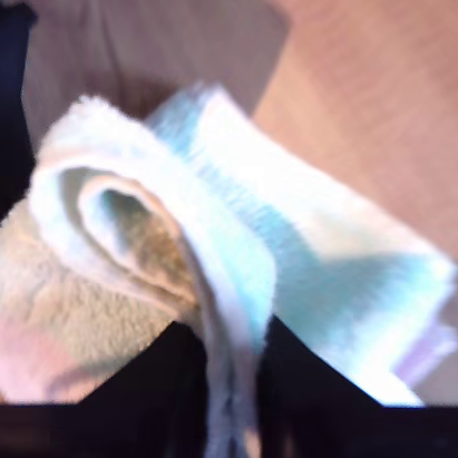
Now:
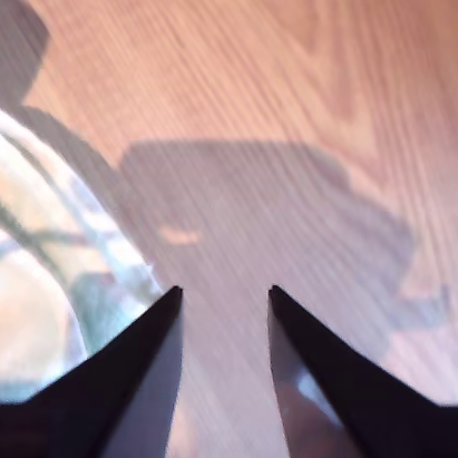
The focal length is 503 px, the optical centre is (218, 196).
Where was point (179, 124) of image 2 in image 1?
[442, 102]
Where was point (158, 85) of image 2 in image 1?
[415, 63]
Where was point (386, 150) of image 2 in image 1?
out of view
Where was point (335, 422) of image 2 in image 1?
on the gripper
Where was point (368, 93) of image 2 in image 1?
out of view
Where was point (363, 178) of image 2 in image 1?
out of view
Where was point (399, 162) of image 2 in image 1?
out of view
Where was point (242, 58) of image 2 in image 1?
out of view
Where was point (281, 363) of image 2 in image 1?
on the gripper
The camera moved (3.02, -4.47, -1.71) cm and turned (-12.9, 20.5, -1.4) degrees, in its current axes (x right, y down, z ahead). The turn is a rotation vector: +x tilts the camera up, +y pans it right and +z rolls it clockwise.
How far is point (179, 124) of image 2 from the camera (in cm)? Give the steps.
In image 1: (442, 102)
Lens distortion: small
Without the rotation = (442, 102) rotated by (12.9, -20.5, 1.4) degrees = (259, -6)
Disparity in y = -6 - 124 = -130 px
Pixels from centre = -6 - 196 = -202 px
Depth = (focal length × move down - pixels from centre × move ahead) / disparity = (503 × (-4.47) - (-202) × (-1.71)) / (-130) = (-2248.41 - 345.42) / (-130) = -2593.83 / (-130) = 20.0 cm
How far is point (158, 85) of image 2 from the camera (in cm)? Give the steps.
In image 1: (415, 63)
Lens distortion: small
Without the rotation = (415, 63) rotated by (12.9, -20.5, 1.4) degrees = (238, -51)
Disparity in y = -51 - 85 = -136 px
Pixels from centre = -51 - 196 = -247 px
Depth = (focal length × move down - pixels from centre × move ahead) / disparity = (503 × (-4.47) - (-247) × (-1.71)) / (-136) = (-2248.41 - 422.37) / (-136) = -2670.78 / (-136) = 19.6 cm
